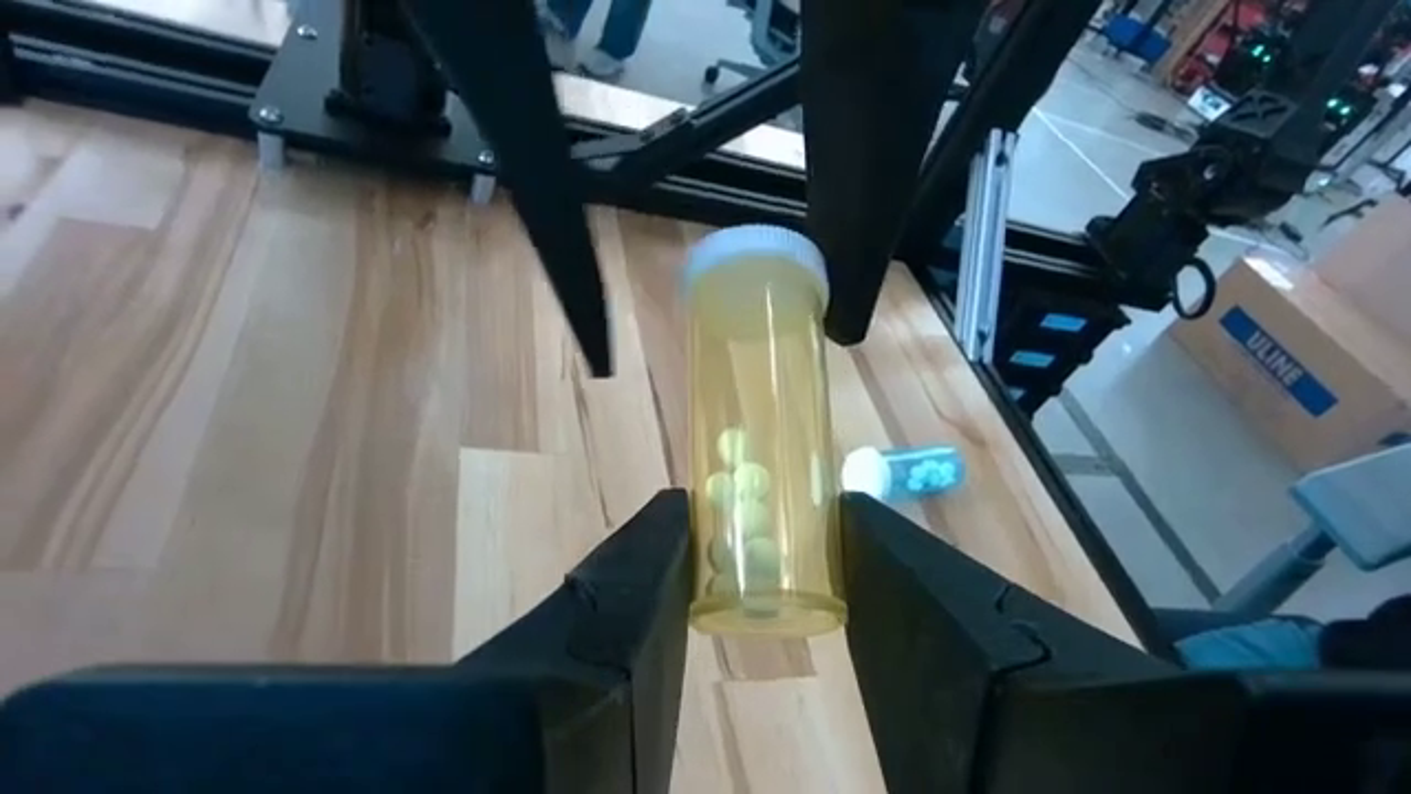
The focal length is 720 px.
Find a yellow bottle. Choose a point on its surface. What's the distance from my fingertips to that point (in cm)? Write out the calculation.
Where the fingertips would meet: pixel (776, 527), depth ≈ 11.0 cm
Yellow bottle: pixel (759, 420), depth ≈ 10.7 cm
Ahead = object depth − fingertip depth = 10.7 − 11.0 = -0.3 cm
Right of the fingertips ≈ -0.3 cm
Down from the fingertips ≈ -1.6 cm
Straight-line distance = √(ahead² + right² + down²) = √((-0.3)² + (-0.3)² + (-1.6)²) = 1.7 cm
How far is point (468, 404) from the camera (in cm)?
30.4
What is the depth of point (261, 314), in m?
0.299
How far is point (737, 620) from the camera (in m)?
0.096
